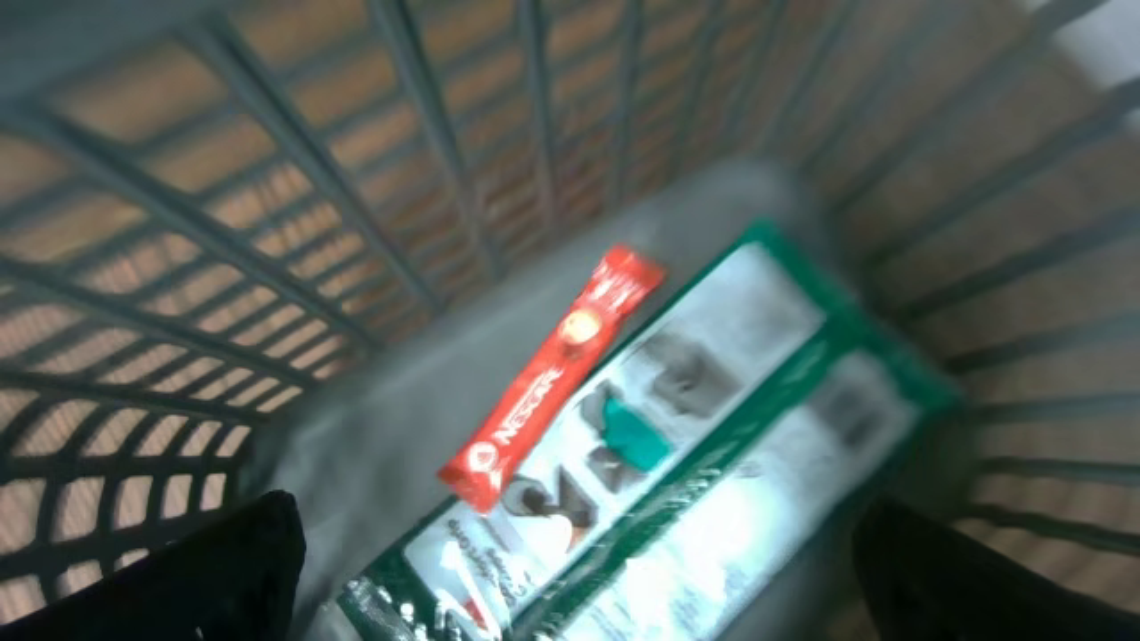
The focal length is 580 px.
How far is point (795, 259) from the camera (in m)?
0.323
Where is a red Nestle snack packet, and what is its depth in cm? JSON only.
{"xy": [476, 472], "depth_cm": 29.4}
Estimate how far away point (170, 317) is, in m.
0.175
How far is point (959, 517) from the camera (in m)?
0.290
